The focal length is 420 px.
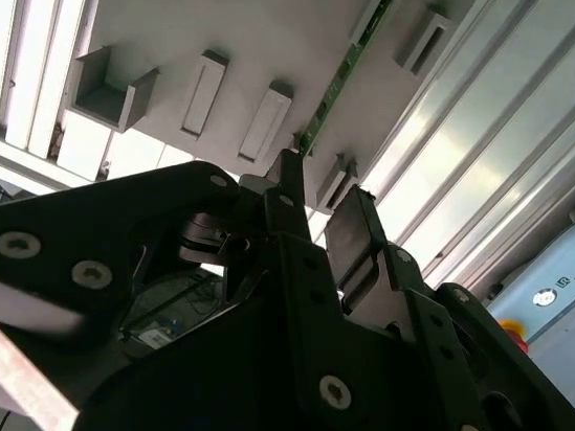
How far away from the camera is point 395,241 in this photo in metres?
0.349

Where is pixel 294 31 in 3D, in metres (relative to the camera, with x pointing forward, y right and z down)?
(0.258, 0.005, -0.115)

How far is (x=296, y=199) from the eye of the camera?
12.6cm

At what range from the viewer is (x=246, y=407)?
0.215ft

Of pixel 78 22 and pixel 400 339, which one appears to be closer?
pixel 400 339

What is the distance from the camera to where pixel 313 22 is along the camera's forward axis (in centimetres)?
25.5

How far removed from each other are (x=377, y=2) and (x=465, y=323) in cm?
18.7

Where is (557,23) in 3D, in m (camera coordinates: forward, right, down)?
(0.253, 0.169, -0.120)

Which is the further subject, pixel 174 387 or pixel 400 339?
pixel 400 339

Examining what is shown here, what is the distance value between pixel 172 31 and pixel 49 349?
0.799 feet

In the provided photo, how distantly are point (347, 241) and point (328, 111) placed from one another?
0.156 metres

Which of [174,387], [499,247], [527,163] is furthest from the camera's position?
[499,247]

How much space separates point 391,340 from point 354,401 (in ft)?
0.097

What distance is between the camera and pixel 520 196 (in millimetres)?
318

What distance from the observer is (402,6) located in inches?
9.73

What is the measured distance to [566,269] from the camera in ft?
0.998

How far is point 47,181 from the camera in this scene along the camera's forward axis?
1.110 feet

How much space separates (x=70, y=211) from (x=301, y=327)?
49 millimetres

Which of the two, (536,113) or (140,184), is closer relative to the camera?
(140,184)

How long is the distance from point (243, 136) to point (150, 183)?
8.01 inches

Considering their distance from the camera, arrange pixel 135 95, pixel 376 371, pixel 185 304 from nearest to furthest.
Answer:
pixel 376 371, pixel 135 95, pixel 185 304

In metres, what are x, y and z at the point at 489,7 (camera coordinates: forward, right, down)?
(0.251, 0.125, -0.128)

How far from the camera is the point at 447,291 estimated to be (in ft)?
0.401
